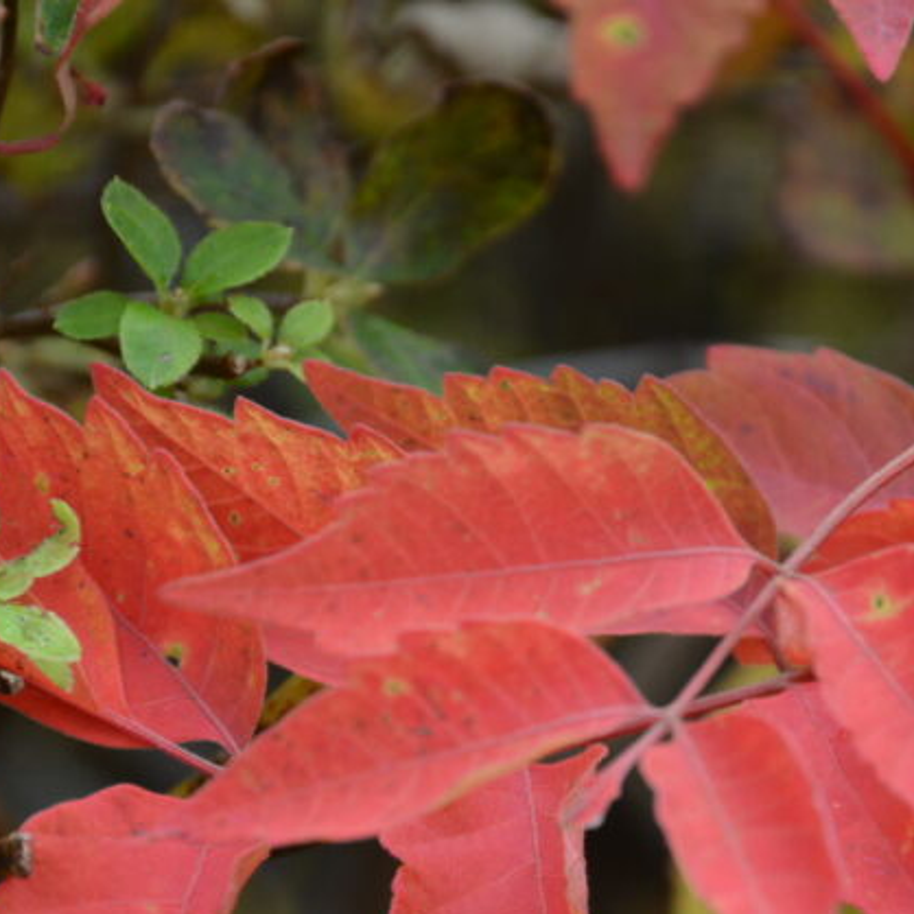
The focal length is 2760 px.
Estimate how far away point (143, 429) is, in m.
0.320
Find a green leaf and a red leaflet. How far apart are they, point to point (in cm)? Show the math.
Green leaf: at (451, 182), depth ≈ 38.3 cm
Red leaflet: at (495, 541), depth ≈ 29.1 cm
Offset across the image ≈ 5.7 cm
Depth offset = 38.3 − 29.1 = 9.2 cm
Straight-line distance = √(offset across the image² + depth offset²) = √(5.7² + 9.2²) = 10.8 cm
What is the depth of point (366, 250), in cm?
38.2
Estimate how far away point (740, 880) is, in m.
0.269
